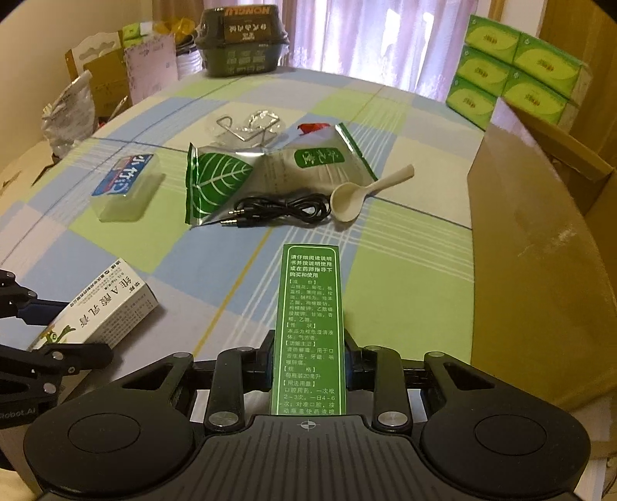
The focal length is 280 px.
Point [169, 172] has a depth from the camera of 11.6 inches.
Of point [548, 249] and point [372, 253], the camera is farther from point [372, 253].
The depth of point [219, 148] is 9.7 inches.
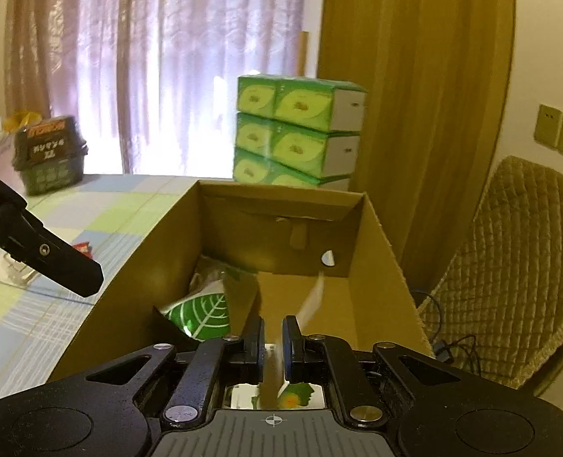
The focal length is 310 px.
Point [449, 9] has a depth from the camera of 20.6 inches.
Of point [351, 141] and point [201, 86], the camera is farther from point [201, 86].
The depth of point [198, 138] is 60.7 inches.
